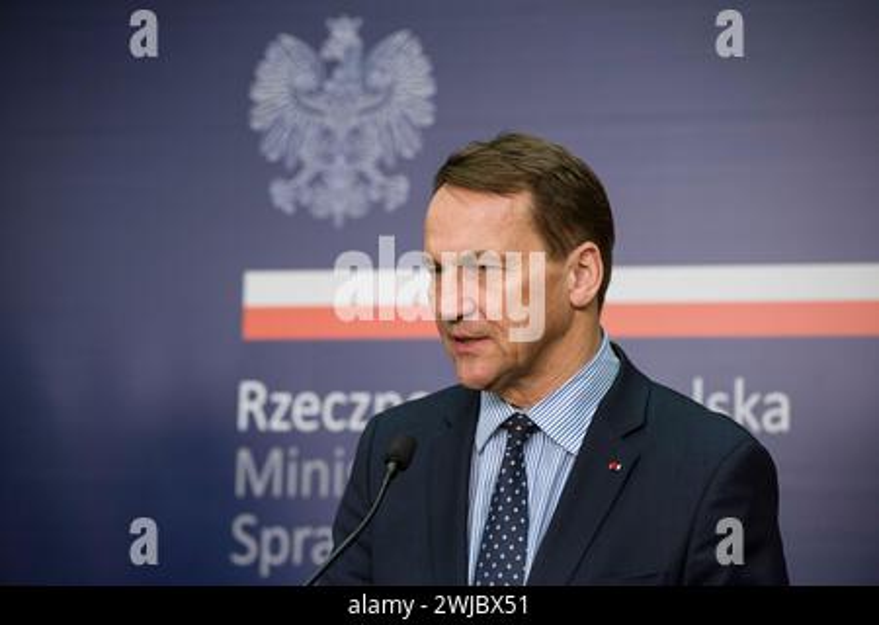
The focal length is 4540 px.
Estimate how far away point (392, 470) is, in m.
4.007
